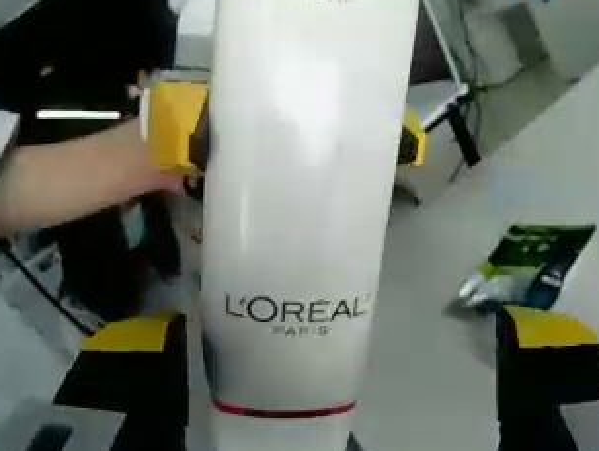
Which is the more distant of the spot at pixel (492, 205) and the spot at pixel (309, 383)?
The spot at pixel (492, 205)
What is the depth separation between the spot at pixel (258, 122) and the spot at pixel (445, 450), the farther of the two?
Approximately 193 mm
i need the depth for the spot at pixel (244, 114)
Approximately 87 mm
